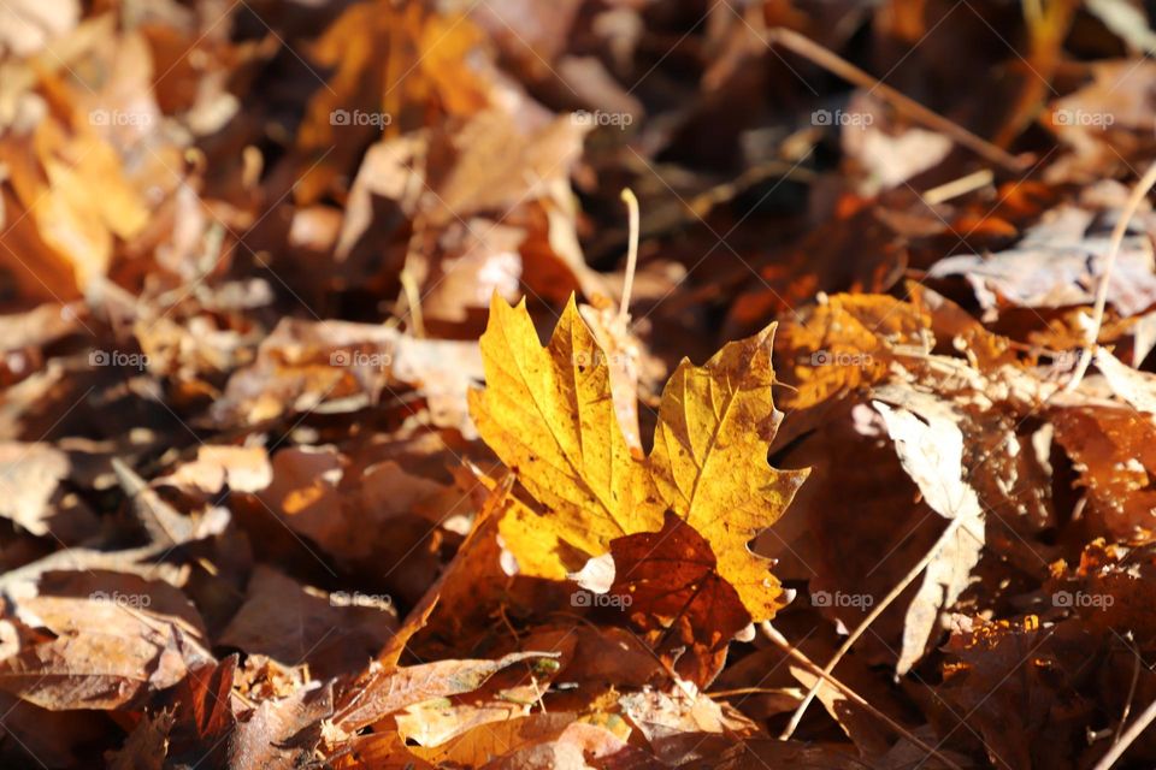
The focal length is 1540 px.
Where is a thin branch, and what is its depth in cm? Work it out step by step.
Location: (630, 254)
Endpoints: (624, 325), (632, 190)
Size in pixels = sqrt((632 - 624)**2 + (325 - 190)**2) = 135 px
True size ~ 3.9 cm
Depth = focal length * true size / size in pixels = 1540 * 3.9 / 135 = 44.5 cm
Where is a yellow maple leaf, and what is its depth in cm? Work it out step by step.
Location: (600, 460)
Endpoints: (472, 392), (785, 508)
Size in pixels = sqrt((785 - 472)**2 + (508 - 392)**2) = 334 px
True size ~ 8.1 cm
Depth = focal length * true size / size in pixels = 1540 * 8.1 / 334 = 37.3 cm
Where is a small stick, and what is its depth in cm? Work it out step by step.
Location: (896, 99)
Endpoints: (773, 29), (1026, 169)
Size in pixels = sqrt((1026 - 773)**2 + (169 - 29)**2) = 289 px
True size ~ 10.8 cm
Depth = focal length * true size / size in pixels = 1540 * 10.8 / 289 = 57.6 cm
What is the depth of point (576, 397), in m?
0.373
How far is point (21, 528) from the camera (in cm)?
45.3
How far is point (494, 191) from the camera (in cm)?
53.5
